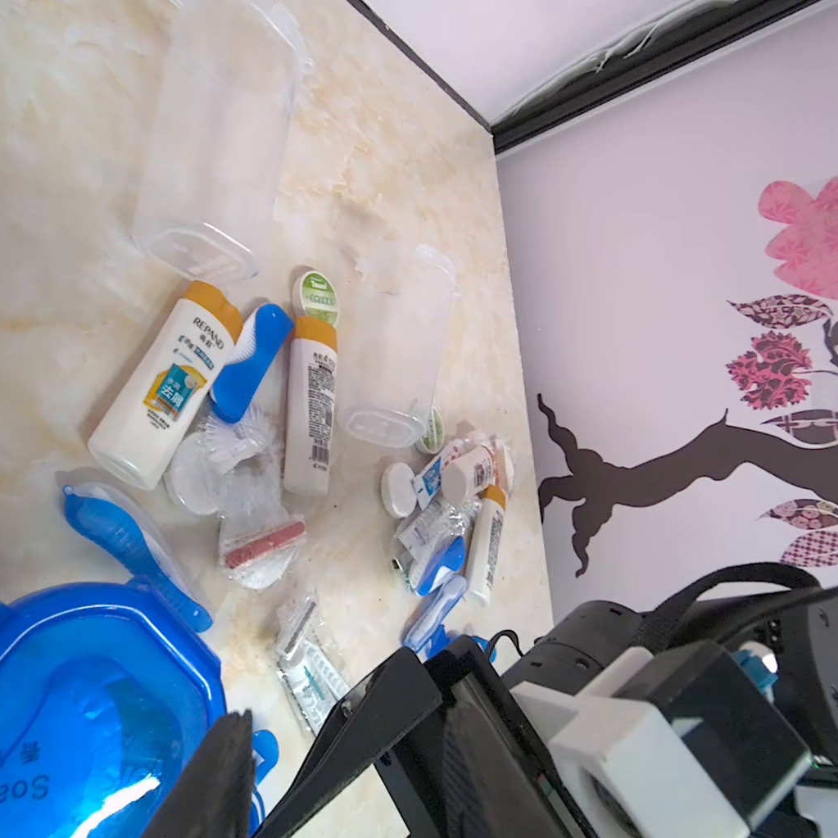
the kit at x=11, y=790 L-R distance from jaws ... left by 2.9 inches
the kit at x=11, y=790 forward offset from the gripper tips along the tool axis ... 0.5 inches
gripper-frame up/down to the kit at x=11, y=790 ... down by 1.2 inches
